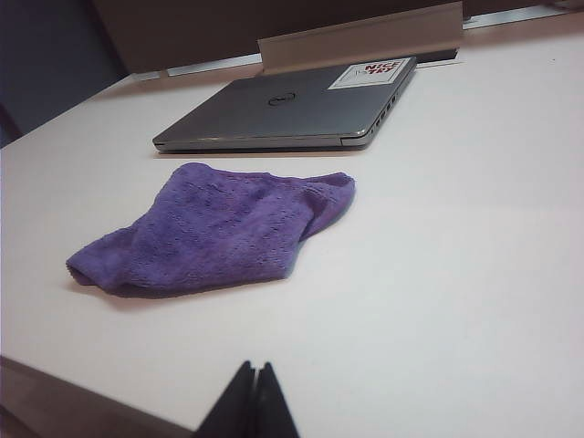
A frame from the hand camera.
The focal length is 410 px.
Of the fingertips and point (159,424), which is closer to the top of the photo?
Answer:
the fingertips
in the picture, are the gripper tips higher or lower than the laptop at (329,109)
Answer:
lower
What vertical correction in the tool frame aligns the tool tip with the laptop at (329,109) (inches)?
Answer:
2.8 in down
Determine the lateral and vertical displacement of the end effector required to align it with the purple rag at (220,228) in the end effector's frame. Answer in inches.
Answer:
2.6 in left, 4.7 in down
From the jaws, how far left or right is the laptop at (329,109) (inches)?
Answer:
1.6 in right
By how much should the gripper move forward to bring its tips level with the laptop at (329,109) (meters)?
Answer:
approx. 0.441 m
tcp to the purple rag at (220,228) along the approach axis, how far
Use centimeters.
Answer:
approx. 24.6 cm
